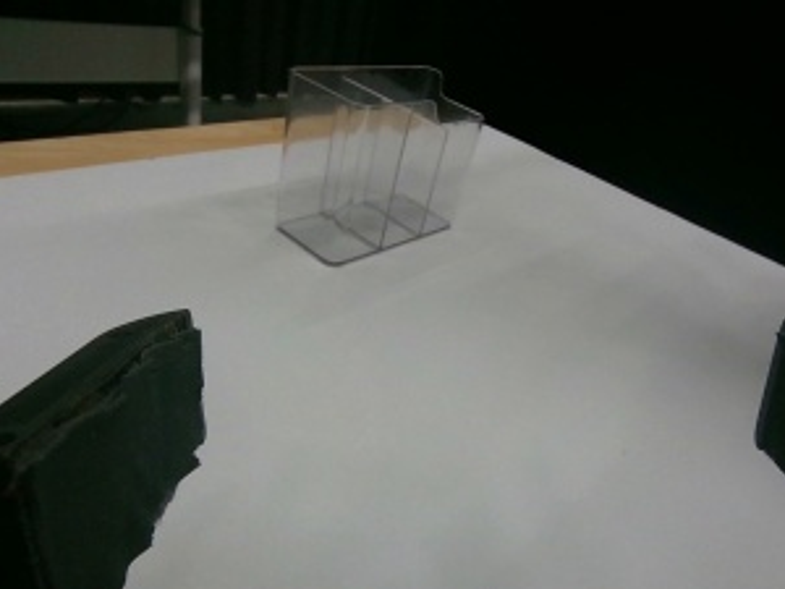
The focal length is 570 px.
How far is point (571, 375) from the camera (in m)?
0.320
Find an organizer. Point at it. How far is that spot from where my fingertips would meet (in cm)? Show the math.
Where the fingertips would meet: pixel (475, 352), depth ≈ 11.4 cm
Organizer: pixel (378, 137), depth ≈ 31.8 cm
Forward = object depth - fingertip depth = 31.8 - 11.4 = 20.4 cm
Right of the fingertips ≈ -3.7 cm
Down from the fingertips ≈ -10.7 cm
Distance = √(forward² + right² + down²) = √(20.4² + (-3.7)² + (-10.7)²) = 23.3 cm
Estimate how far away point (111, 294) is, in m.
0.284
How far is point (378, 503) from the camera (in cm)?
22.2
